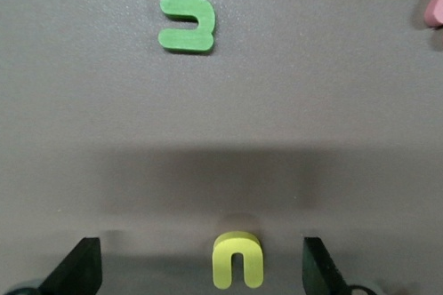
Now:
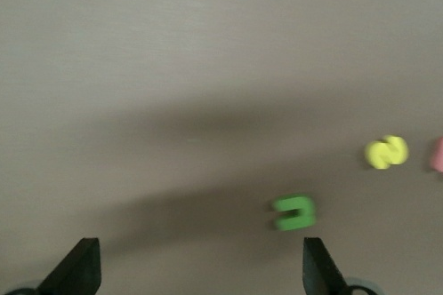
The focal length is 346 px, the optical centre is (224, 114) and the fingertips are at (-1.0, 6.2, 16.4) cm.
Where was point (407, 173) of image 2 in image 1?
[383, 18]
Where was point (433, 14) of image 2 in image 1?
out of view
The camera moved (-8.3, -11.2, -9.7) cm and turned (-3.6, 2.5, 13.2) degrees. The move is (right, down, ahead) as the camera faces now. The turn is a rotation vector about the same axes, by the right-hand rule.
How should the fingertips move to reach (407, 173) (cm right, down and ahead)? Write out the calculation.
Match in image 1: (383, 18)
Lens distortion: small
Without the rotation = (383, 18) rotated by (3.6, -2.5, -13.2) degrees = (340, -36)
Shift in y = -36 - 173 = -209 px
Pixels from centre = -36 - 114 = -150 px
Depth = (focal length * move down - pixels from centre * move ahead) / shift = (346 * (-11.2) - (-150) * (-9.7)) / (-209) = (-3875.2 - 1455) / (-209) = -5330.2 / (-209) = 25.5 cm
Right of the camera: about 13.6 cm
Down from the camera: about 4.4 cm
From the fingertips = (right, down, depth) - fingertips = (13.6, 4.4, 25.5) - (-1.0, 6.2, 16.4) = (14.6, -1.8, 9.1) cm
Is that point where the fingertips would close? no
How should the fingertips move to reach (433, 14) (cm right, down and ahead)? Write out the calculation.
Match in image 1: out of view, so can't triangulate
Estimated depth: about 23.9 cm
Right of the camera: about 14.6 cm
Down from the camera: about -7.0 cm
From the fingertips = (right, down, depth) - fingertips = (14.6, -7.0, 23.9) - (-1.0, 6.2, 16.4) = (15.6, -13.2, 7.5) cm
Is that point where the fingertips would close? no
